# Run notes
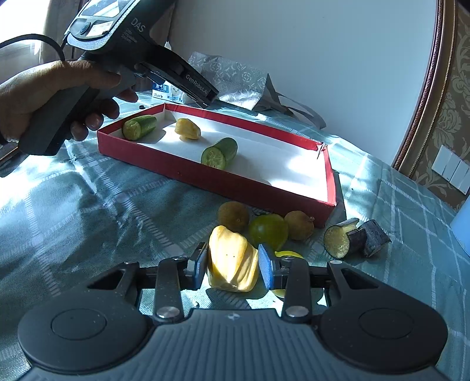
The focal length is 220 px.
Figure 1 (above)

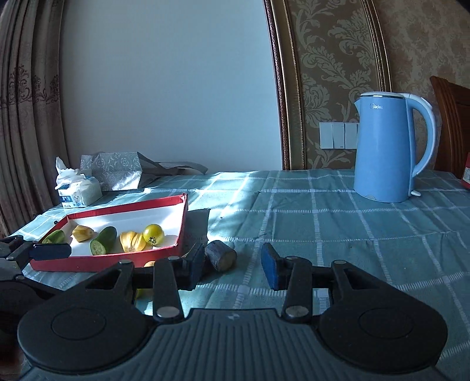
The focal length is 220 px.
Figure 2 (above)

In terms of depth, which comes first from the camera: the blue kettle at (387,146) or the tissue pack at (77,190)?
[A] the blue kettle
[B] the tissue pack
[A] the blue kettle
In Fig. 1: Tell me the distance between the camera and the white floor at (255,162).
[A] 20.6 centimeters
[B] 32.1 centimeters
[B] 32.1 centimeters
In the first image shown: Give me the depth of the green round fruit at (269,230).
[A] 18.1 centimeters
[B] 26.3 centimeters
[A] 18.1 centimeters
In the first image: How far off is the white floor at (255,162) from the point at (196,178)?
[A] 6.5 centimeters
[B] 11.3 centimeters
[B] 11.3 centimeters
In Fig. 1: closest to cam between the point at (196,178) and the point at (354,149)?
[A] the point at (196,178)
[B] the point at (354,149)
[A] the point at (196,178)
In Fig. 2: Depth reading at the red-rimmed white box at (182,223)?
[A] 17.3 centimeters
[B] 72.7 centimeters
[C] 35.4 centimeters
[C] 35.4 centimeters
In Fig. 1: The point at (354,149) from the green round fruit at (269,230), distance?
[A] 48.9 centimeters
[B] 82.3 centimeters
[A] 48.9 centimeters
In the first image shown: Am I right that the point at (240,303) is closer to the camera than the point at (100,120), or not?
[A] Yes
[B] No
[A] Yes
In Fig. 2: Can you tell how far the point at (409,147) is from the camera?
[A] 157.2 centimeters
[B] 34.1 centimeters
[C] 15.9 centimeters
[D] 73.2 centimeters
[B] 34.1 centimeters
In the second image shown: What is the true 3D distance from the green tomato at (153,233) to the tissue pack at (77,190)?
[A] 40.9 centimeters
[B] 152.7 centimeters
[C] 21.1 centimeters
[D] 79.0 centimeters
[A] 40.9 centimeters
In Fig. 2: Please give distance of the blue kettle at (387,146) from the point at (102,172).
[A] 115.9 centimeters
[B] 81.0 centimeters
[B] 81.0 centimeters
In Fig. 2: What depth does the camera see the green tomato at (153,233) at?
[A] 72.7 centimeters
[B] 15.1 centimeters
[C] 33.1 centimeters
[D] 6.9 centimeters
[C] 33.1 centimeters
